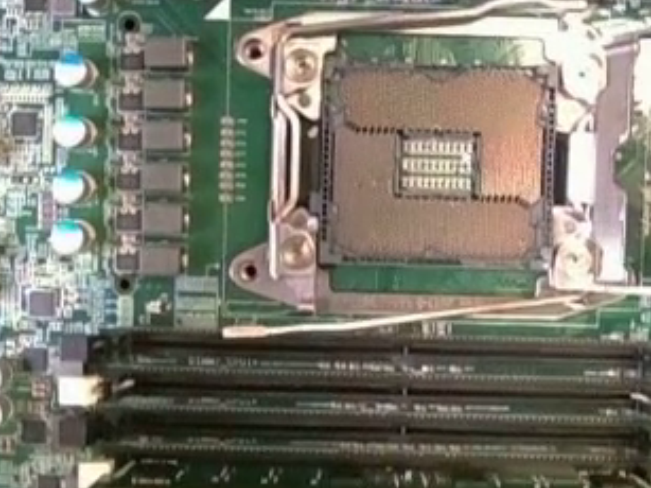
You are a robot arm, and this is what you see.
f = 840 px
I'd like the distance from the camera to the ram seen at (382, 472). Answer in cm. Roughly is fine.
21
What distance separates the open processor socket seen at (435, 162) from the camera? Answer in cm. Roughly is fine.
21
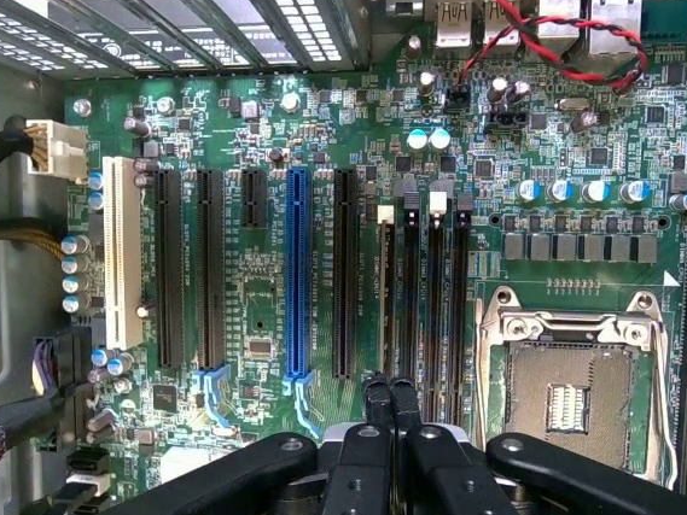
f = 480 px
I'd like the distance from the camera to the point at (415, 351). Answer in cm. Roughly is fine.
21
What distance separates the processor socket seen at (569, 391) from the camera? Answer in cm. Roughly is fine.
20
